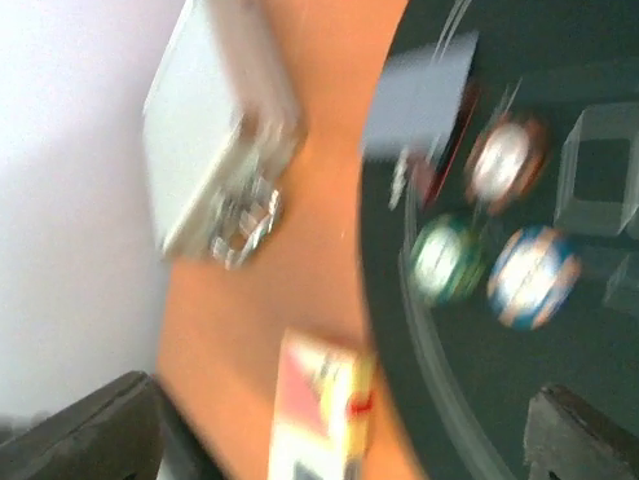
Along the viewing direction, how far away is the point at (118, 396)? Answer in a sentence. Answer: Relative to the camera, the point at (118, 396) sits at a depth of 86 mm.
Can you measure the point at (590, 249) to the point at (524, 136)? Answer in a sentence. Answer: The actual distance between the point at (590, 249) and the point at (524, 136) is close to 64 mm.
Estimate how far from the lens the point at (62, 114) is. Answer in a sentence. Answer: The camera is separated from the point at (62, 114) by 606 mm.
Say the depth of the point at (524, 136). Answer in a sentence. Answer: The point at (524, 136) has a depth from the camera of 250 mm.
